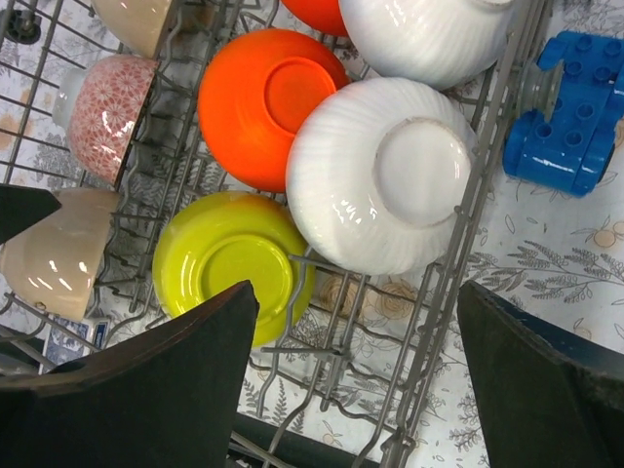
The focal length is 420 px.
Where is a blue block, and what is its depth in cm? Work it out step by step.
Location: (559, 150)
Endpoints: (545, 185), (601, 36)
Span in pixels = √((601 - 545)² + (185 - 36)²) = 159 px
True span ≈ 9.6 cm
Distance = focal length · true span / span in pixels = 420 · 9.6 / 159 = 25.4 cm
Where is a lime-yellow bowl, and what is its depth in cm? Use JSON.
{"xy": [228, 241], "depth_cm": 24.7}
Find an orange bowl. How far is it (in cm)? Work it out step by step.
Location: (275, 72)
Endpoints: (223, 166), (302, 34)
Span in pixels = √((302 - 223)² + (166 - 34)²) = 154 px
True span ≈ 9.9 cm
Distance = focal length · true span / span in pixels = 420 · 9.9 / 154 = 27.0 cm
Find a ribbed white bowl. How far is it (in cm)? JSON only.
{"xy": [386, 140], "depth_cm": 20.1}
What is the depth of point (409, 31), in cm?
22.2
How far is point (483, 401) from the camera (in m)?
0.120
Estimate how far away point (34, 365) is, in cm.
46.5
